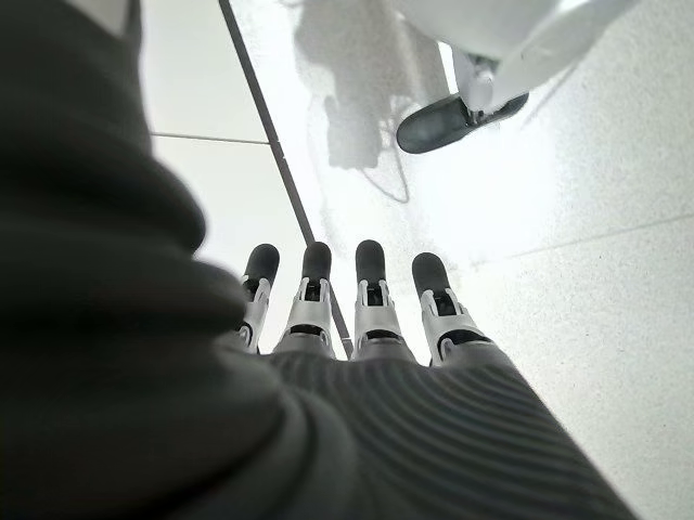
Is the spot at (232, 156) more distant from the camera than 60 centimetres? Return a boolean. False
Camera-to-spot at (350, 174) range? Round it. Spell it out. Fifty-nine centimetres
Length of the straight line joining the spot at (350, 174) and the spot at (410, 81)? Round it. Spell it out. Seventeen centimetres
